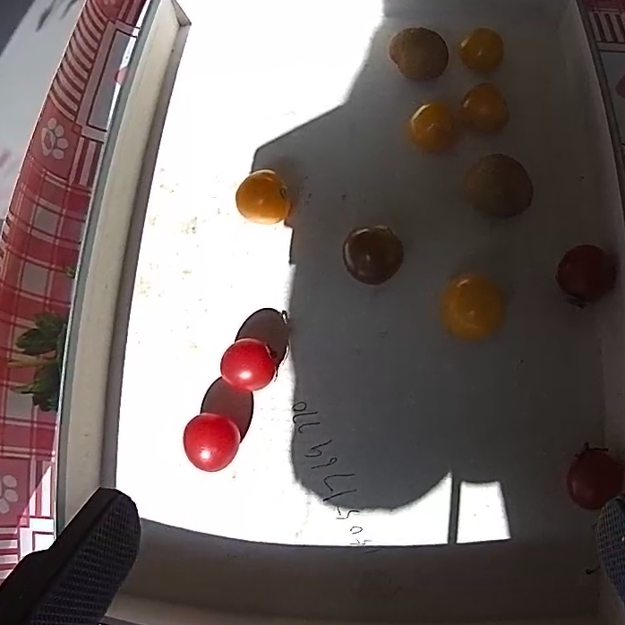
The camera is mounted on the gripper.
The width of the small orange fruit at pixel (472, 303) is 24 millimeters.
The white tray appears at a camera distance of 196 millimeters.
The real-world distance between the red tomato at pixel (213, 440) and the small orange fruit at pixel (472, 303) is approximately 105 millimeters.
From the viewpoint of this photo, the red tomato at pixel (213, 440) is 187 millimeters away.
